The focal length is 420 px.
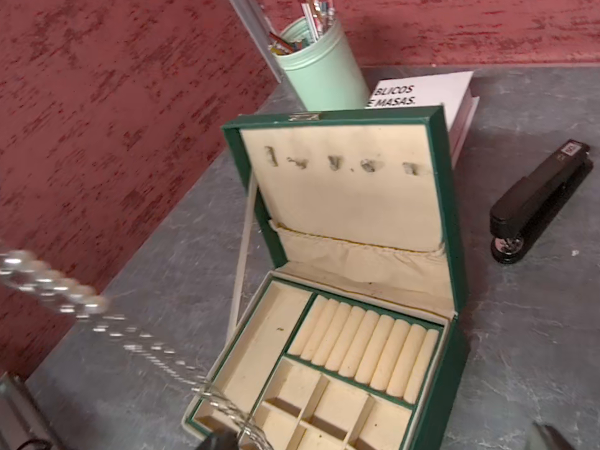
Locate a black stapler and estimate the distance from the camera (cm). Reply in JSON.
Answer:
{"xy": [543, 198], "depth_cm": 39.4}

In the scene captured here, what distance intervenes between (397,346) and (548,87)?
1.331ft

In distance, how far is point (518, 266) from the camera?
1.317 feet

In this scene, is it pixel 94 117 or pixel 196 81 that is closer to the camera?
pixel 94 117

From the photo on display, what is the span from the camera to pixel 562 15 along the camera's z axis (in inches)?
20.06

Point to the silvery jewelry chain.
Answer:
[58,288]

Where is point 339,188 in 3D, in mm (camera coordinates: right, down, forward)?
(40, -32, 392)

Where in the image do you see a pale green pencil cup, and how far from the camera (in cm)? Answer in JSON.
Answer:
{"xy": [325, 68], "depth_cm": 59.4}

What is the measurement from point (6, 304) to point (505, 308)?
730mm

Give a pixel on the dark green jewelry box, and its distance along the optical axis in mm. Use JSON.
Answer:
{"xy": [424, 431], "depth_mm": 327}

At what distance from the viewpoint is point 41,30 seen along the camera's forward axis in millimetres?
693

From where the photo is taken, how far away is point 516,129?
50.4 centimetres

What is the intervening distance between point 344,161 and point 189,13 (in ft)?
1.990

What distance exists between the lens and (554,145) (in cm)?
46.0

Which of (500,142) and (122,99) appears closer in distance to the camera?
(500,142)

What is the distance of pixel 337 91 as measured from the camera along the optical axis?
62.1cm

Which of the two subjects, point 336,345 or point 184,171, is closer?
point 336,345

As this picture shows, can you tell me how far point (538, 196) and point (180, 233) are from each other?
567 millimetres

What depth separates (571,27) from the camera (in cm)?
51.3

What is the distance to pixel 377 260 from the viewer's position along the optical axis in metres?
0.395

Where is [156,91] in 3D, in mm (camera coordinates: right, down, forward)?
(-250, -229, 818)
